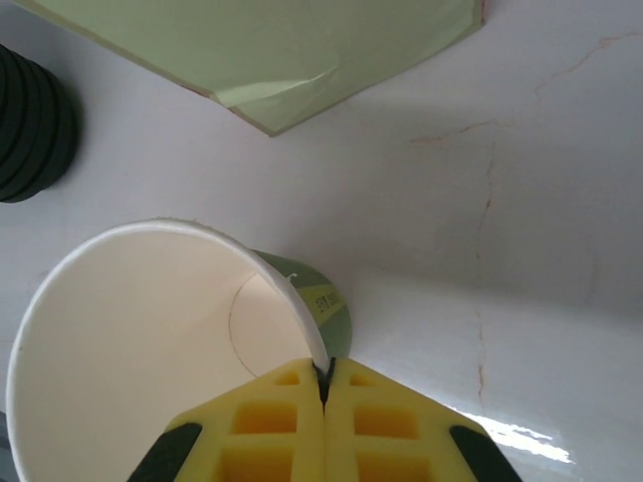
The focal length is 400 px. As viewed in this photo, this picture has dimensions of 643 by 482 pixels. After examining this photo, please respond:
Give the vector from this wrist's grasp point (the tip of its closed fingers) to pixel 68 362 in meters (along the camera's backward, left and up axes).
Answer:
(-0.021, 0.075, -0.002)

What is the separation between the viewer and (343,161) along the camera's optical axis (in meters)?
0.191

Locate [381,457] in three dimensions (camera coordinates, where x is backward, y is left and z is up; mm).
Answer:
(-57, -9, -32)

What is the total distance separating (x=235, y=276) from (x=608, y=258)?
0.500 feet

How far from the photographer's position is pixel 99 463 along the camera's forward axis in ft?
0.383

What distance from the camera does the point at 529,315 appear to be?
6.48 inches

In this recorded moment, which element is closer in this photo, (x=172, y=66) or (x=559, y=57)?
(x=172, y=66)

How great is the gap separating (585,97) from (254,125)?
5.50 inches

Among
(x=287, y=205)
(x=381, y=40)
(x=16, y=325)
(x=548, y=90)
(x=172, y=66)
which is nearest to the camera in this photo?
(x=172, y=66)

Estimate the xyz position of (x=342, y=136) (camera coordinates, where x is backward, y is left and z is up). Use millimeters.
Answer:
(-191, -11, 51)

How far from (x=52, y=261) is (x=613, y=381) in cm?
31.3

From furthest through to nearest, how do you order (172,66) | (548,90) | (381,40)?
1. (548,90)
2. (381,40)
3. (172,66)

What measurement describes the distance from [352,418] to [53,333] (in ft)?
0.301

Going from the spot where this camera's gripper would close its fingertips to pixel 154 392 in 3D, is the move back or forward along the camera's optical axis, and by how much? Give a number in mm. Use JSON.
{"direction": "forward", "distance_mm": 46}

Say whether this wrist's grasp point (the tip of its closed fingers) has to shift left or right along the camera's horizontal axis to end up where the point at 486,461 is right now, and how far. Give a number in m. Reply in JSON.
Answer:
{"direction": "right", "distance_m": 0.022}

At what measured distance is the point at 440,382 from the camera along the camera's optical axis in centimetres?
17.7

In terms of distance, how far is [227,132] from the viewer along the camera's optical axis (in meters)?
0.212

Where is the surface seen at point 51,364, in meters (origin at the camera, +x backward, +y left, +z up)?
(-0.111, 0.076, -0.035)

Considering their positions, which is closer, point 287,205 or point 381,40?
point 381,40

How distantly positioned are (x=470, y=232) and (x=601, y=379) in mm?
77

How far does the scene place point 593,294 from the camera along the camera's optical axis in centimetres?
15.7

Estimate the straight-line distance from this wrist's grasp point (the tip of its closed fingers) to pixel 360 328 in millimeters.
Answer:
97

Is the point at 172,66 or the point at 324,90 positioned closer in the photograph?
the point at 172,66

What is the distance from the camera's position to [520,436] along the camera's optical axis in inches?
6.54

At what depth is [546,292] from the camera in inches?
6.40

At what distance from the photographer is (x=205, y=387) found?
0.159m

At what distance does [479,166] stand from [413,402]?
0.128m
